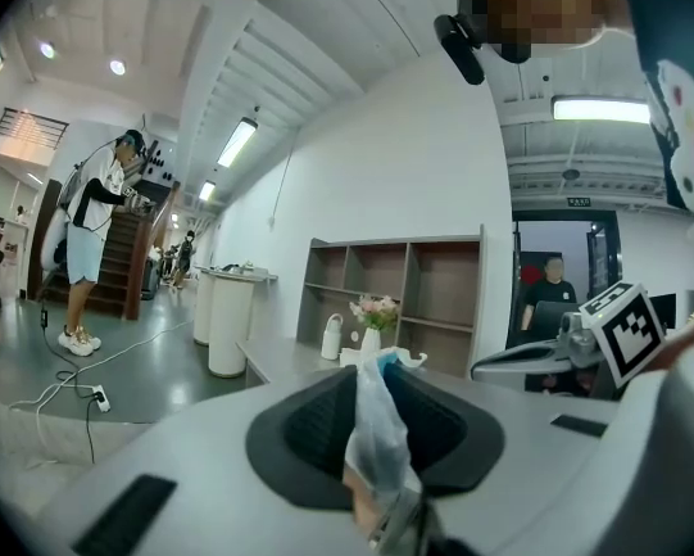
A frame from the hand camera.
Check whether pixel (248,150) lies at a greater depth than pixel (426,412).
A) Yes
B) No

A) Yes

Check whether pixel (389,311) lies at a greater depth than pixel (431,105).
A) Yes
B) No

B) No

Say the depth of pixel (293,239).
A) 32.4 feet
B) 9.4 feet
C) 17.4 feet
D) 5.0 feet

D) 5.0 feet

